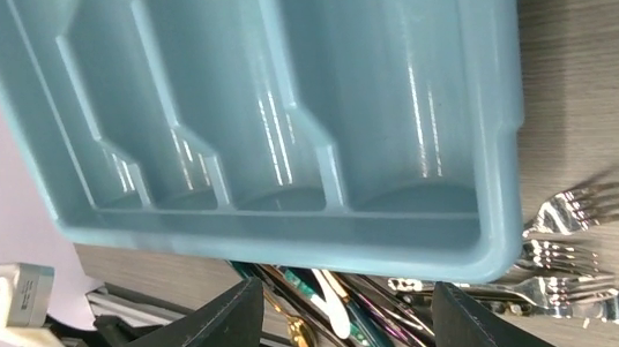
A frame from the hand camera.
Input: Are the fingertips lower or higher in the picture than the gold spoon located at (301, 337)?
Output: higher
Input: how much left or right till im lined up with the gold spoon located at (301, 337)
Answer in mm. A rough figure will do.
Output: left: 52
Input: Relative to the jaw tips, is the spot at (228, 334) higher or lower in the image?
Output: lower
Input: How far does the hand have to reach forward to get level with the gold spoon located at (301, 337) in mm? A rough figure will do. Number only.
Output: 138
